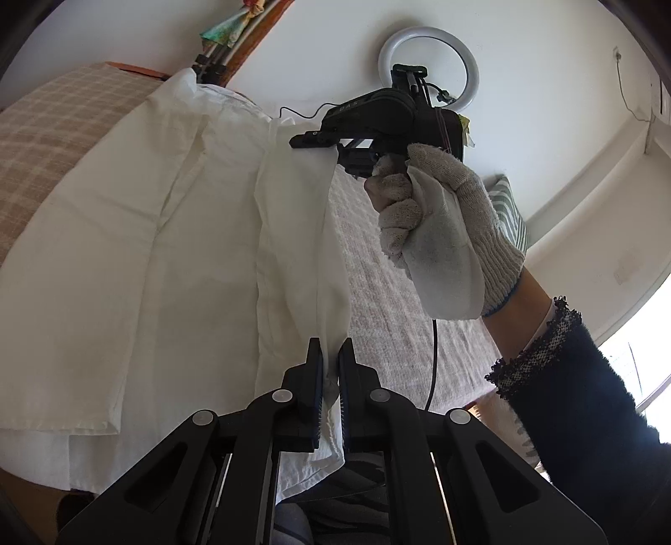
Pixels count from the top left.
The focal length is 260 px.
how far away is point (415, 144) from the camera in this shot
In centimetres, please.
17.4 cm.
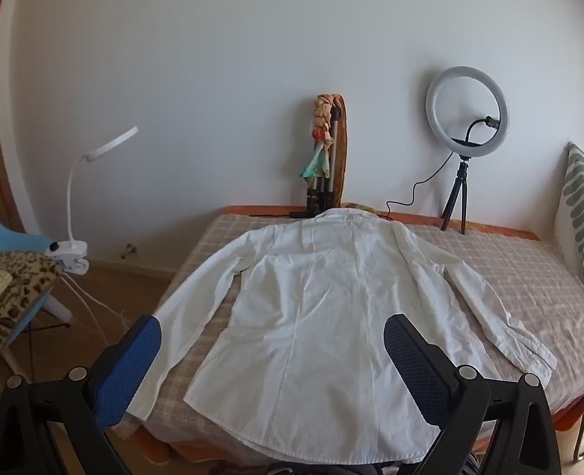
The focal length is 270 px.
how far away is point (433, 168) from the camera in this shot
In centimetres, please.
69.1 cm.
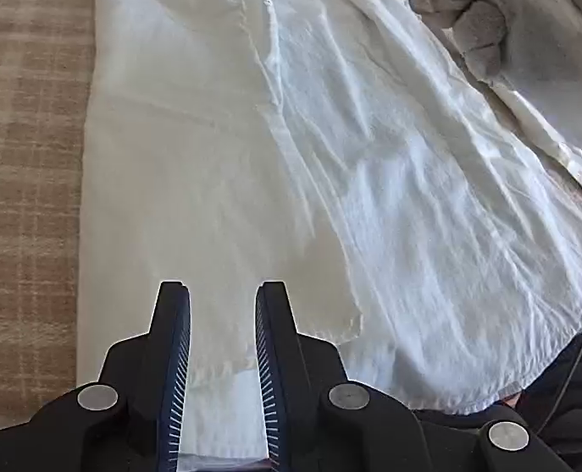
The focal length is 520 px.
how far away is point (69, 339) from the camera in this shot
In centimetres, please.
17.9 cm.
